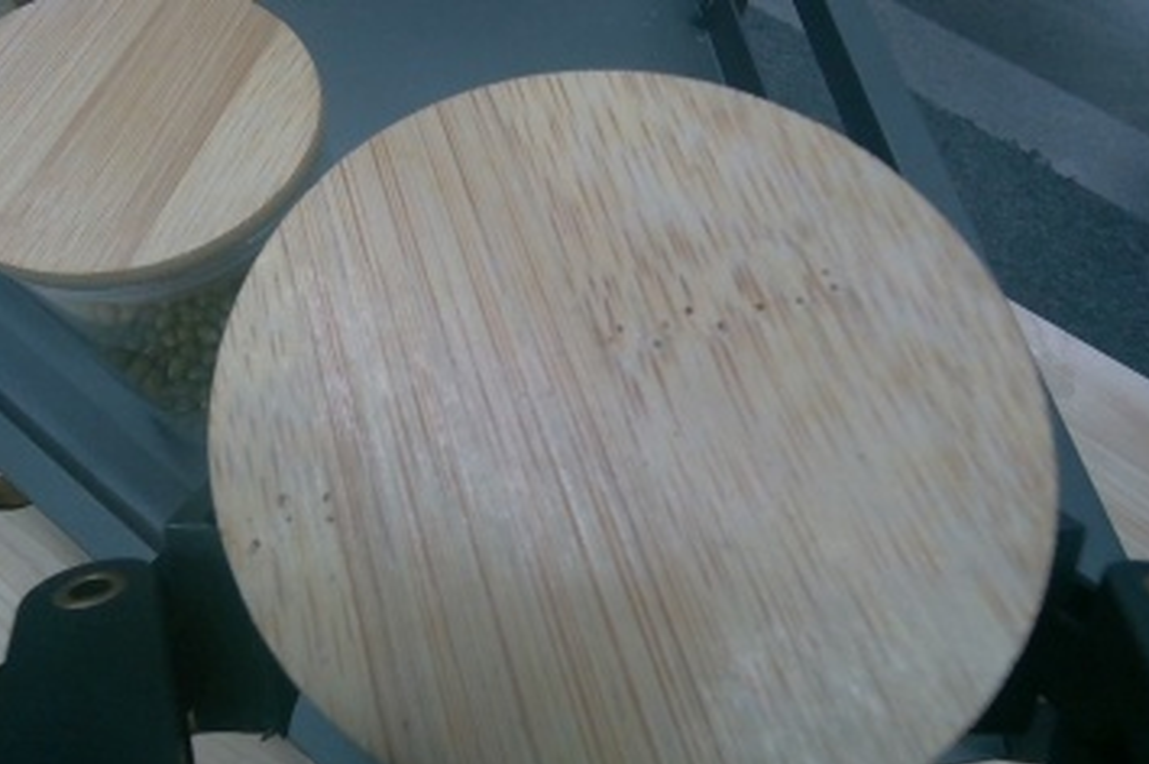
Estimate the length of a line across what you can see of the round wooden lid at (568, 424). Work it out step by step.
Real span ≈ 7.5 cm
Opposite edges: (211, 424), (1047, 424)
Apparent span = 1047 - 211 = 836 px
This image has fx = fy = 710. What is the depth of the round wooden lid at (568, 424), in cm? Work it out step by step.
Distance from the camera = focal length · real span / apparent span = 710 · 7.5 / 836 = 6.4 cm
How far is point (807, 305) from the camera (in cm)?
6.6
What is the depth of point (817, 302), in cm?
6.6
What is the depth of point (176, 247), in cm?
11.2
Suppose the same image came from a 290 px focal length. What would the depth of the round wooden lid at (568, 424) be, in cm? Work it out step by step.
Distance from the camera = focal length · real span / apparent span = 290 · 7.5 / 836 = 2.6 cm
